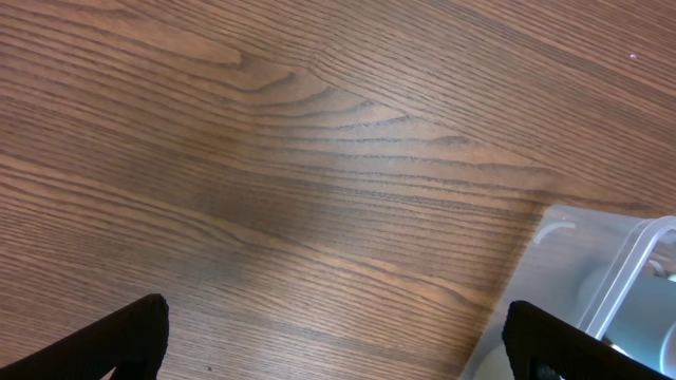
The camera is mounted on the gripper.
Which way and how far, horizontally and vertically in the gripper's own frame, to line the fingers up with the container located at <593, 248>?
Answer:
You'd move 22.9 cm right and 10.9 cm down.
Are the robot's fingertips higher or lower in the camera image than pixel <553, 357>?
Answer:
In the camera image, the robot's fingertips appear higher than pixel <553, 357>.
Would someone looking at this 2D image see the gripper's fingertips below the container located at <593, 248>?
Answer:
Yes.
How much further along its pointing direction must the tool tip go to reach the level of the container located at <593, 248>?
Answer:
Approximately 18.2 cm.
